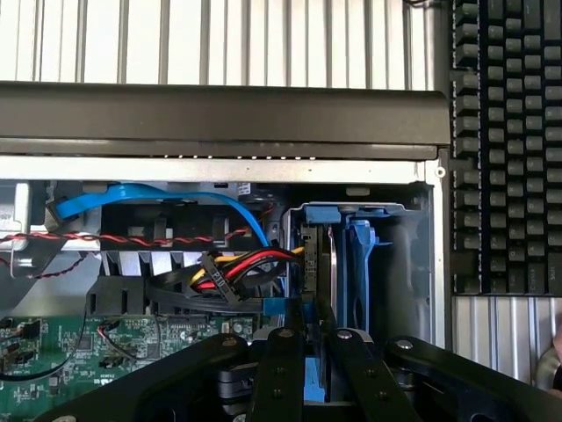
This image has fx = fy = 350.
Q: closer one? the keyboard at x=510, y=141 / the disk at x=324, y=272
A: the disk
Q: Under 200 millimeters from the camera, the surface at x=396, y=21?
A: no
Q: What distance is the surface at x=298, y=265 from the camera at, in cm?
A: 18.0 centimeters
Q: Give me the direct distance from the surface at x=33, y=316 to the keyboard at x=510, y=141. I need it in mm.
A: 459 millimeters
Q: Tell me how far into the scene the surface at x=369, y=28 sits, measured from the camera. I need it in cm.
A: 34.7 centimeters
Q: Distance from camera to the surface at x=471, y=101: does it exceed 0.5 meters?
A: no
